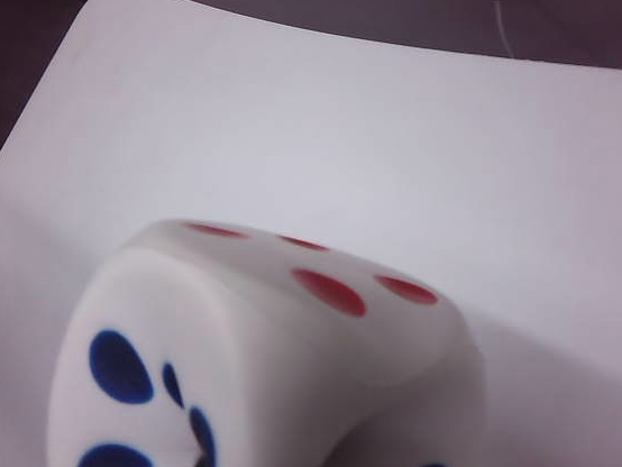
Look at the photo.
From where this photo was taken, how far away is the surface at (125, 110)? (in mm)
418 mm
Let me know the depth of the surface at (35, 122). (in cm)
47.7 cm
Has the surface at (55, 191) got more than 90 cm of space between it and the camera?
No
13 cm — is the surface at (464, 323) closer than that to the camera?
No
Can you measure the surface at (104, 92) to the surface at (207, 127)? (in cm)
13.4 cm
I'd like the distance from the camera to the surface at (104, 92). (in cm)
43.9 cm
